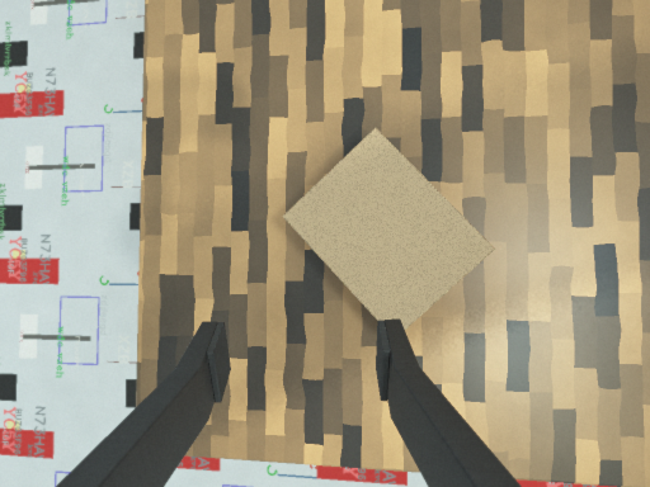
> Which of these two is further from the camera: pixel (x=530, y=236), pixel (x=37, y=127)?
Pixel (x=37, y=127)
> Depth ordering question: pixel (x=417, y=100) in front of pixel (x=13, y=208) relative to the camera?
Yes
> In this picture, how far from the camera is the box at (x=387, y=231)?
About 10.3 in
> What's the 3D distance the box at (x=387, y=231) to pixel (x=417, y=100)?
About 3.9 in
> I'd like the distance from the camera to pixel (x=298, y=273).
About 11.8 in
